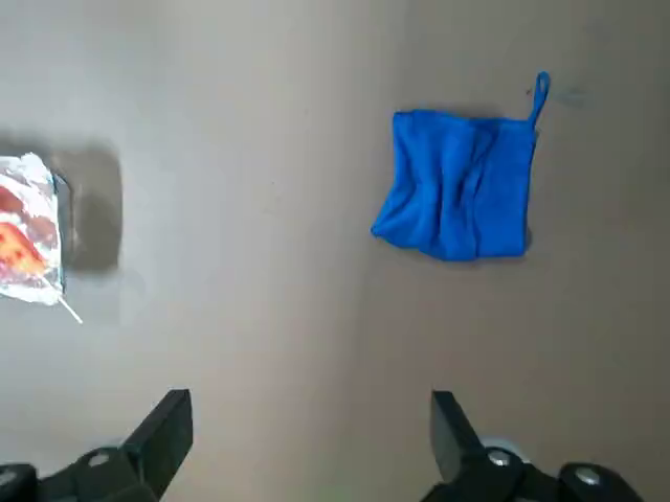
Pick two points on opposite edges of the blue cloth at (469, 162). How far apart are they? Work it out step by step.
Actual size: about 14.3 cm
Edges: (394, 151), (530, 171)
Size in the image = sqrt((530 - 394)^2 + (171 - 151)^2) = 137 px
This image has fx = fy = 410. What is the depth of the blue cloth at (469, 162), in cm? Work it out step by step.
Depth = focal length * actual size / size in the image = 410 * 14.3 / 137 = 42.8 cm
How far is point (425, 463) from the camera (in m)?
0.529
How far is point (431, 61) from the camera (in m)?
0.397
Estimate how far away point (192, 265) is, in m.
0.464
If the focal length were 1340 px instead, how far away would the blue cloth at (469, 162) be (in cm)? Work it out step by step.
Depth = focal length * actual size / size in the image = 1340 * 14.3 / 137 = 139.9 cm
